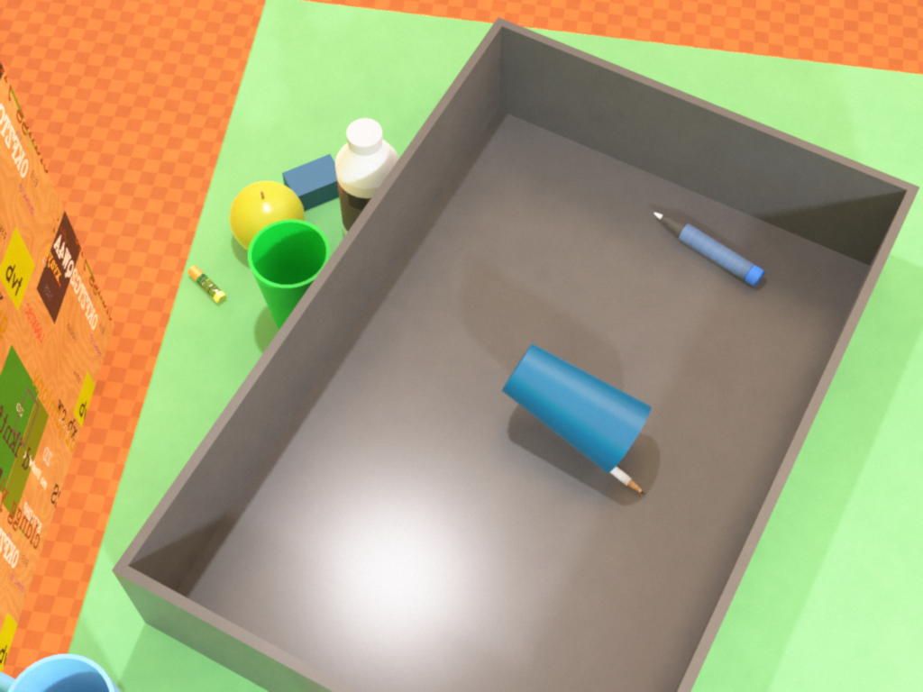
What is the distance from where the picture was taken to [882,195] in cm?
115.4

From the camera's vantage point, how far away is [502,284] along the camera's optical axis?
1223 mm

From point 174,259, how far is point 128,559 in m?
1.260

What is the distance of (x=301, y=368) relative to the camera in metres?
1.123

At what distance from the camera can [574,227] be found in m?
1.255

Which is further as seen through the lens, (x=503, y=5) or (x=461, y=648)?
(x=503, y=5)

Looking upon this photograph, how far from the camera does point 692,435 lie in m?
1.150

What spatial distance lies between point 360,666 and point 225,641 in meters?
0.127

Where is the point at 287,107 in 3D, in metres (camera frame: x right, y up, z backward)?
(-0.171, 0.234, -1.327)

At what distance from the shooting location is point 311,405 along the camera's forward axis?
1162 mm

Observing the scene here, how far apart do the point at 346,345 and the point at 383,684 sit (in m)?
0.304

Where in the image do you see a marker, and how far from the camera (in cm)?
[715, 250], 122.4 cm

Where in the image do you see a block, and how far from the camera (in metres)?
[314,182], 1.250 metres

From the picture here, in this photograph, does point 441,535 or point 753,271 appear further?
point 753,271

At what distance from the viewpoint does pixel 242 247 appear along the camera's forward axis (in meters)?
1.245

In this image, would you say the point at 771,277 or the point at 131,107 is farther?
the point at 131,107

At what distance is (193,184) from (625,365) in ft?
4.105

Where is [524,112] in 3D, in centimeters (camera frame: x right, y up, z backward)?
(6.1, 22.6, -130.6)

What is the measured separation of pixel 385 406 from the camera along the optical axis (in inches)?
45.73
